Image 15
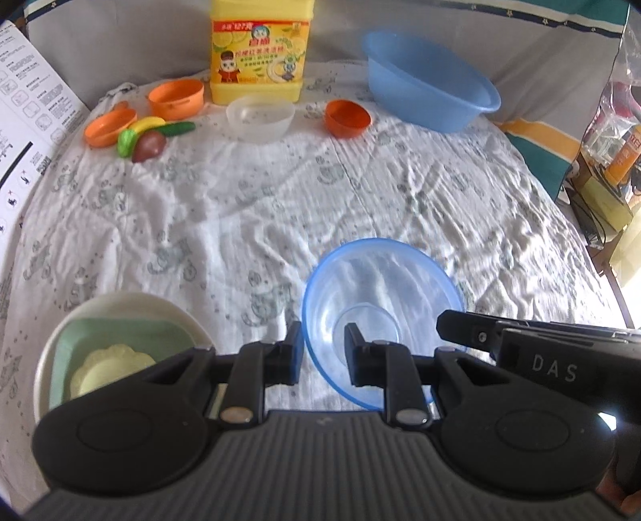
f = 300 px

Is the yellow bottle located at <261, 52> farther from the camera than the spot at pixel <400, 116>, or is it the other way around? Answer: The spot at pixel <400, 116>
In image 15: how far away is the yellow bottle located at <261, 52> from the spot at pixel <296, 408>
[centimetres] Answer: 43.8 centimeters
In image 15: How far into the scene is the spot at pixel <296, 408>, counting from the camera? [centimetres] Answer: 19.7 centimeters
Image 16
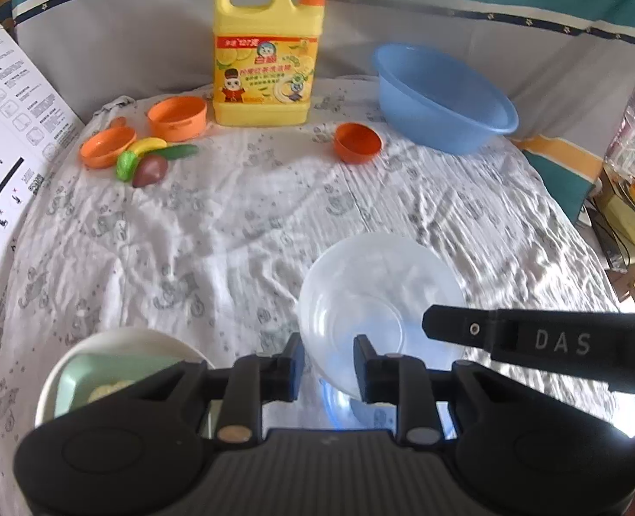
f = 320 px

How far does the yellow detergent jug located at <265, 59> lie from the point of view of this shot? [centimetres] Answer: 37.3 centimeters
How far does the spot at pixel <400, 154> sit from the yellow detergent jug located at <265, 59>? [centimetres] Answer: 24.0 centimeters
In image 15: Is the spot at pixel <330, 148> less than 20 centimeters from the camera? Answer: No
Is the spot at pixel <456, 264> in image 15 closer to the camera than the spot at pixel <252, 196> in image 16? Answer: Yes
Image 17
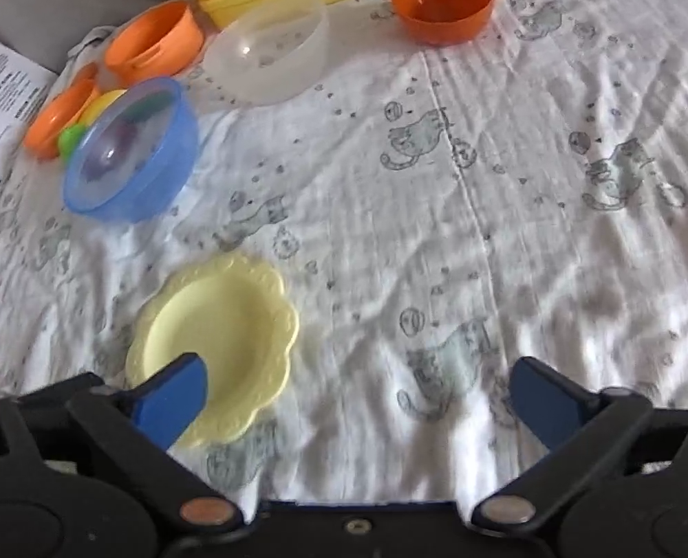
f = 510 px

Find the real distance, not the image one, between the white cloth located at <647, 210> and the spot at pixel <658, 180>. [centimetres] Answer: 1.9 centimeters
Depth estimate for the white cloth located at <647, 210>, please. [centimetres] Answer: 19.8 centimeters
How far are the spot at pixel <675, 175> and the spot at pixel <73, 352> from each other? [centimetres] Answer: 34.2 centimeters
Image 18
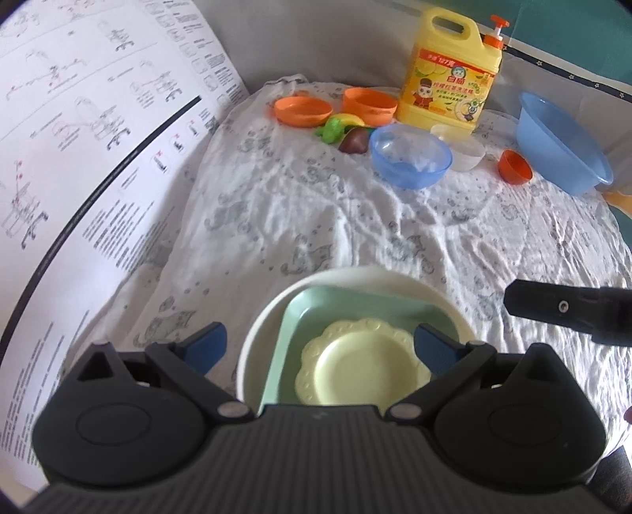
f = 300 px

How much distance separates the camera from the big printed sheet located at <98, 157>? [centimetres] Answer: 24.5 centimeters
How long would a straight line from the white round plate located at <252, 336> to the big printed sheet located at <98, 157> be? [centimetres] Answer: 26.1 centimeters
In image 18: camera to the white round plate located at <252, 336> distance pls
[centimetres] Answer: 19.9 centimeters
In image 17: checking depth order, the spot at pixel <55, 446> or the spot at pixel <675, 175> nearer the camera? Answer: The spot at pixel <55, 446>
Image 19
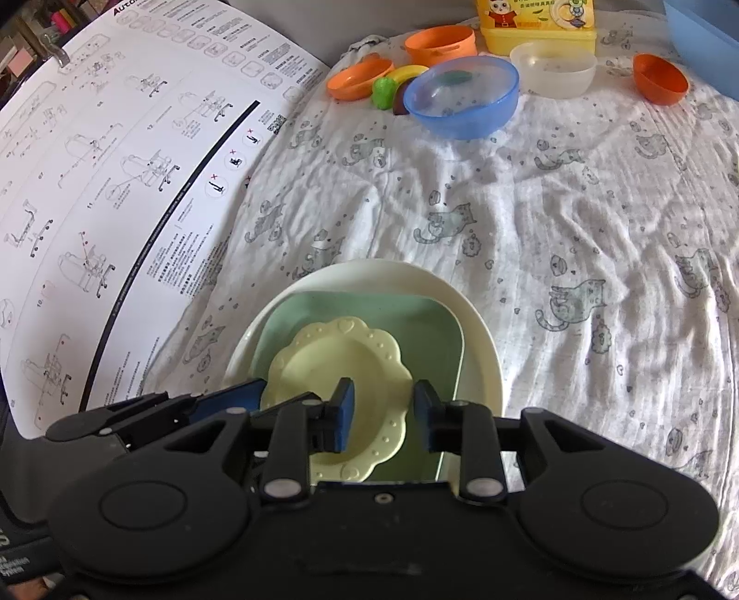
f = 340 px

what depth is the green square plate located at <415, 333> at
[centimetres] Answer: 19.7 centimeters
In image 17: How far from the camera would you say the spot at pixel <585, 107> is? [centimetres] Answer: 23.6 centimeters
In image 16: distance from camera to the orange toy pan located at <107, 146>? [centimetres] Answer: 39.0 centimeters
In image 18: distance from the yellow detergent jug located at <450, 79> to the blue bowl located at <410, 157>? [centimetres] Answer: 16.9 centimeters
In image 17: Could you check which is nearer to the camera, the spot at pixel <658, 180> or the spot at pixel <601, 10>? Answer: The spot at pixel <658, 180>
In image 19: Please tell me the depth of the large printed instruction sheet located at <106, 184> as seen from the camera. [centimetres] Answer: 30.8 centimeters
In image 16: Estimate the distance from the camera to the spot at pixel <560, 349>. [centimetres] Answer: 7.2 centimeters
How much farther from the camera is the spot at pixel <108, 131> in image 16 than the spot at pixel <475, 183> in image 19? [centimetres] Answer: 15.5 centimeters
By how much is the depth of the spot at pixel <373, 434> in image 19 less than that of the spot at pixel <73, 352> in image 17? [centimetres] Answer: 13.3 centimeters
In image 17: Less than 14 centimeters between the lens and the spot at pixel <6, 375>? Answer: No
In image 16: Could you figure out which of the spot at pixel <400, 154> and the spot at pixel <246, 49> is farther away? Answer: The spot at pixel <400, 154>
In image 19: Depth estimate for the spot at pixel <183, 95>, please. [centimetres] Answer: 37.4 centimeters
